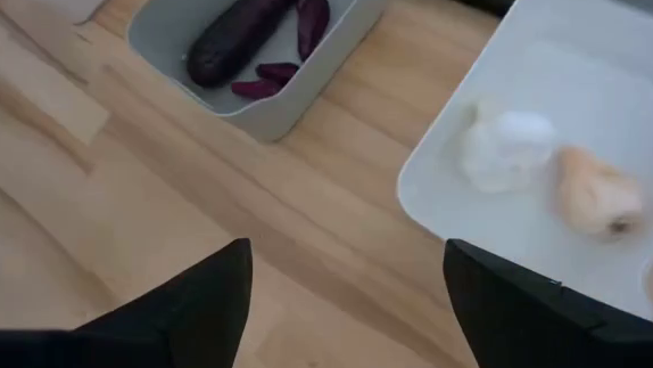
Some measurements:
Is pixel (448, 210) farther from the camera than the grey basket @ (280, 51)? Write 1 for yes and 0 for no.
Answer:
0
